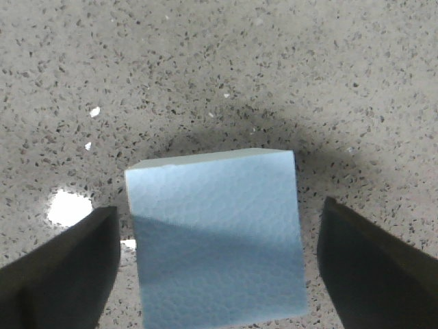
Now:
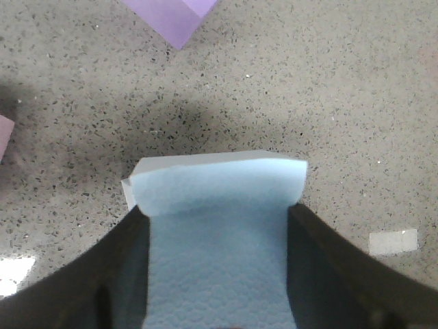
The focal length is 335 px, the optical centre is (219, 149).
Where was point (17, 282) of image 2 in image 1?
out of view
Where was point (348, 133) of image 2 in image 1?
out of view
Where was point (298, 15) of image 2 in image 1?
out of view
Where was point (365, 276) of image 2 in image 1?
on the gripper
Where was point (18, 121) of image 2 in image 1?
out of view
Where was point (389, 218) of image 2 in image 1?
out of view
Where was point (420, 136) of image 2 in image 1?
out of view
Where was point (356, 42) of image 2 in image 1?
out of view
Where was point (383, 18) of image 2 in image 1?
out of view
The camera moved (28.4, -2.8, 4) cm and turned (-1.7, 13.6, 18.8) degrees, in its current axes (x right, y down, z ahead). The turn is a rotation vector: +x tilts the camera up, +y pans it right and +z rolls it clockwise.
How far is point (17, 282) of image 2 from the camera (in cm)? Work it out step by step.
Match in image 1: out of view, so can't triangulate
Depth by eye ≈ 20.7 cm
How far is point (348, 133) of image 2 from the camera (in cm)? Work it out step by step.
Match in image 1: out of view, so can't triangulate
Depth by eye ≈ 29.8 cm
